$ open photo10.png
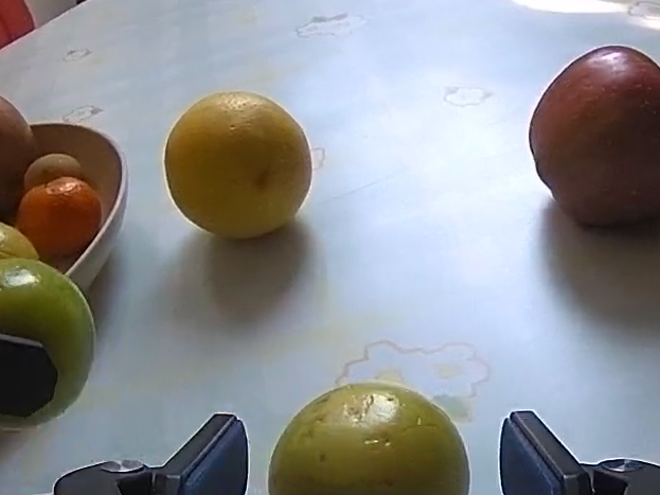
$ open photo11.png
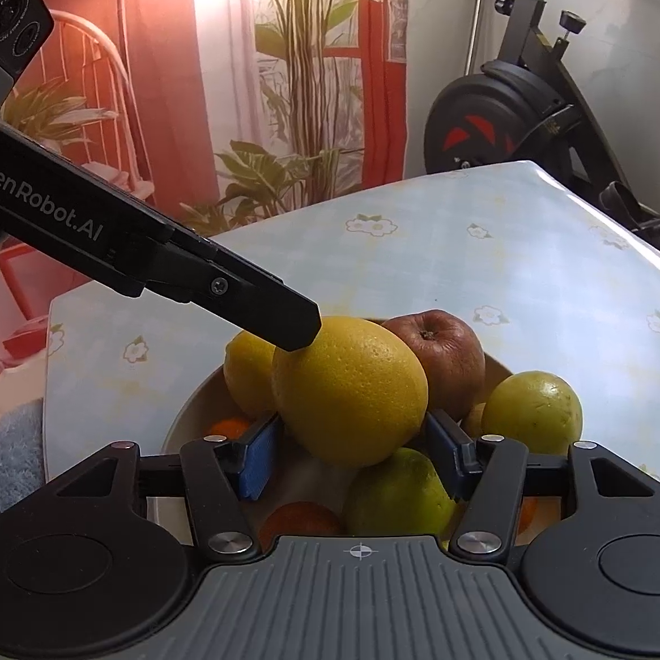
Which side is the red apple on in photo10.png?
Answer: right
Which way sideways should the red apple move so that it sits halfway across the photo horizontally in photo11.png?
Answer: left
